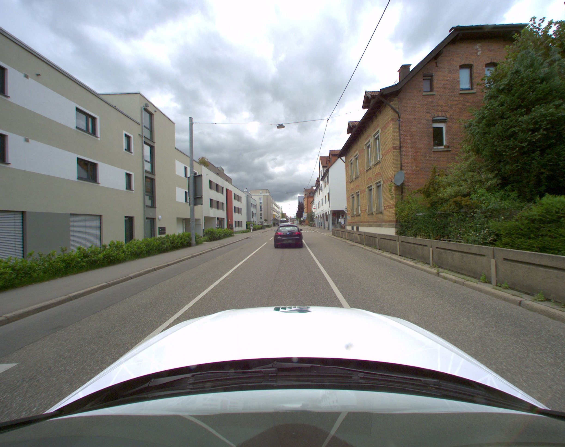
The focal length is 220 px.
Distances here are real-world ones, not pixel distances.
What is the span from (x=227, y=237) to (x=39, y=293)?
1916 centimetres

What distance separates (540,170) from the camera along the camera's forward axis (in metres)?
6.05

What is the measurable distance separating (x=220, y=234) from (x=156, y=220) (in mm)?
5723

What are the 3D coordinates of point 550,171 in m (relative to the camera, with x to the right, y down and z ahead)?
(7.79, -1.47, 6.26)

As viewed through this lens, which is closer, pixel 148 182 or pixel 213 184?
pixel 148 182

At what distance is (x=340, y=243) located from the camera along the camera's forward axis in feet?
52.6

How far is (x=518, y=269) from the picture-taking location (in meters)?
4.15

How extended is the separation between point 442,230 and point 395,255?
213cm

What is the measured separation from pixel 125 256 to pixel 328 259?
8.91 metres

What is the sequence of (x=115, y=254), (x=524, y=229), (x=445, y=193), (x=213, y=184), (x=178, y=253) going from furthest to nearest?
(x=213, y=184), (x=178, y=253), (x=115, y=254), (x=445, y=193), (x=524, y=229)

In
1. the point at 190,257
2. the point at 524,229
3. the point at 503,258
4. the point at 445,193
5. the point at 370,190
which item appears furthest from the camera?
the point at 370,190

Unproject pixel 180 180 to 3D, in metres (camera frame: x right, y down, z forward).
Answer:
(-11.13, -4.65, 24.87)

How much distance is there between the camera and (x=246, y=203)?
67071 millimetres

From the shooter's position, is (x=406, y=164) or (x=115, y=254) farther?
(x=406, y=164)

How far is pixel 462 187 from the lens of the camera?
7653mm

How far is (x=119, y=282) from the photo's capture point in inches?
265

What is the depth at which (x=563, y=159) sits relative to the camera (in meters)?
5.81

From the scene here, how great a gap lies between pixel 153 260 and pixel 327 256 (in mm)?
7661

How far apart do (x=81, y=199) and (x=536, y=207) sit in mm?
19466

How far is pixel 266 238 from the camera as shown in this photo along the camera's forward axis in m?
22.7

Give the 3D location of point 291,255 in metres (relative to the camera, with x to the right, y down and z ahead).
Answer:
(0.44, 1.43, 10.22)

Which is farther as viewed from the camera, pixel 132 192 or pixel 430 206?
pixel 132 192

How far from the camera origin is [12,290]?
579cm
